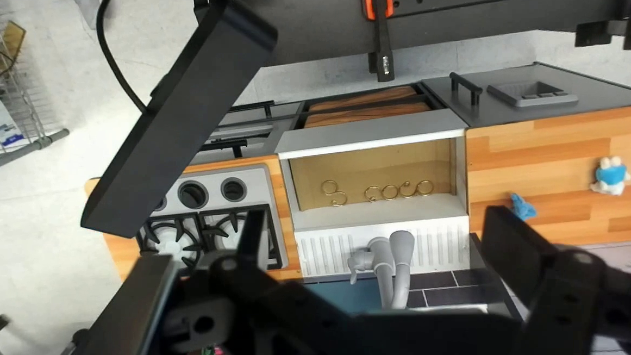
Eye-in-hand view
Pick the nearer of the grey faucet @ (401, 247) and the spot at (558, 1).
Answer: The spot at (558, 1)
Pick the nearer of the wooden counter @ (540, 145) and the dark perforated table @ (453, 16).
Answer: The dark perforated table
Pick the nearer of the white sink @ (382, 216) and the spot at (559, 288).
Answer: The spot at (559, 288)
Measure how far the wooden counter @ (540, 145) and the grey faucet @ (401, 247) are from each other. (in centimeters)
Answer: 29.1 centimeters
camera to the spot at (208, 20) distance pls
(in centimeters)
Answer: 21.0 centimeters
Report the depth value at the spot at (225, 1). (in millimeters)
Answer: 204 millimeters
